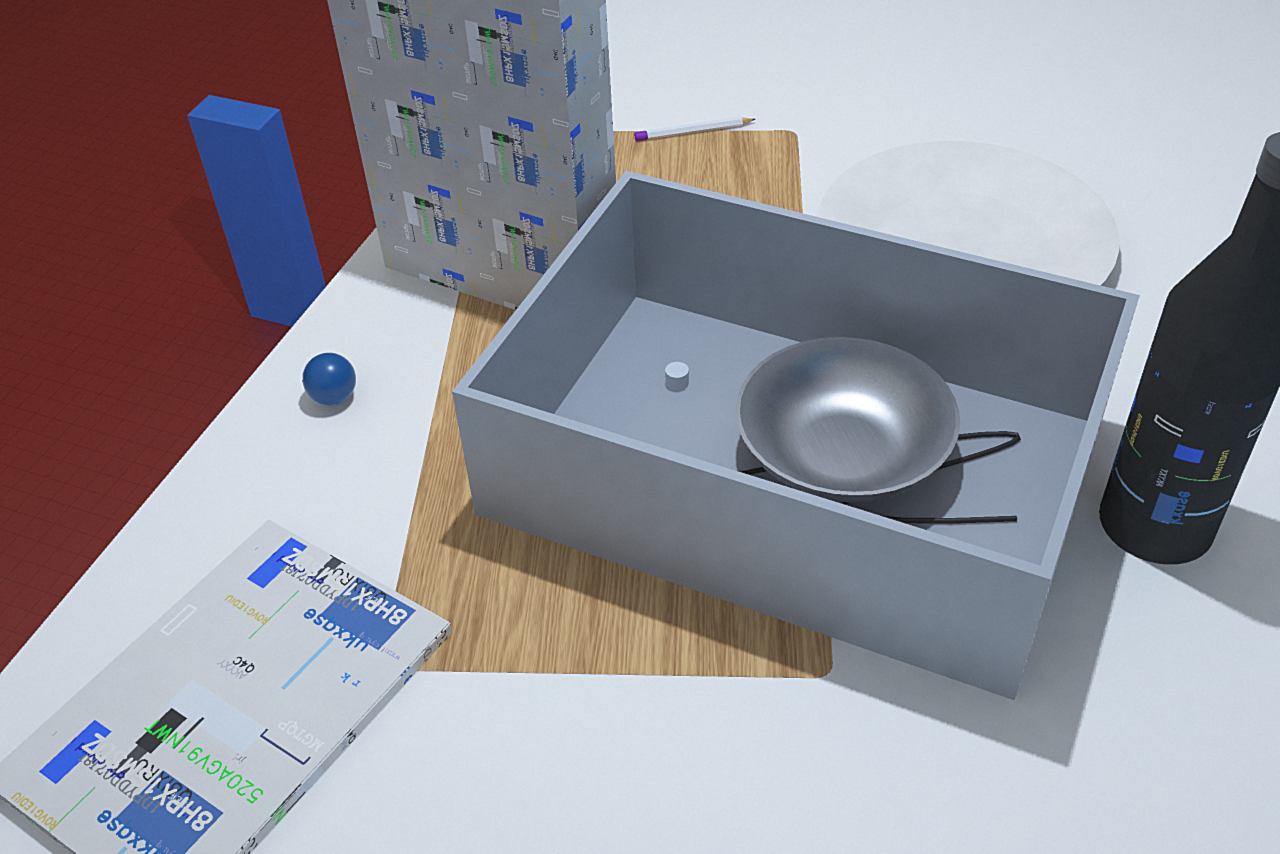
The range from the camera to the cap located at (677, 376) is 100.8 cm.
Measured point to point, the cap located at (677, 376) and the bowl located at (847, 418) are 13.0 cm apart.
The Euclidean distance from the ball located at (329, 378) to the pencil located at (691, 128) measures 45.1 cm.
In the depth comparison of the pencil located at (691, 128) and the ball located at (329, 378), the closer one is the ball.
